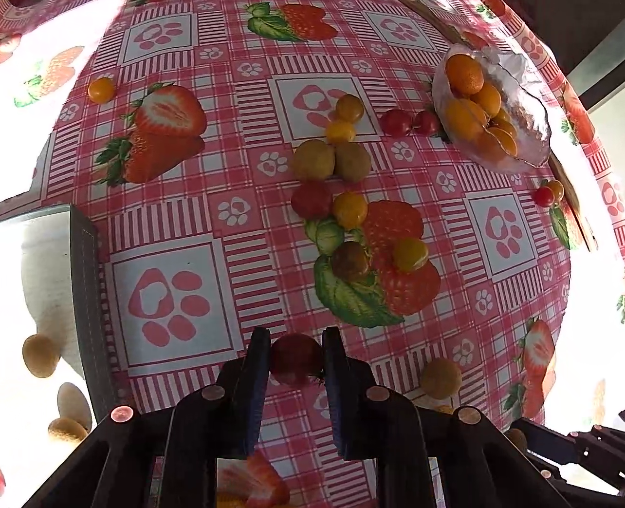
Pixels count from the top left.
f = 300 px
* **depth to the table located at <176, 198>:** 0.168m
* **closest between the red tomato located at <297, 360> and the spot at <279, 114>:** The red tomato located at <297, 360>
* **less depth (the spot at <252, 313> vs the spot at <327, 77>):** The spot at <252, 313>
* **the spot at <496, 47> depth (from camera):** 0.304m
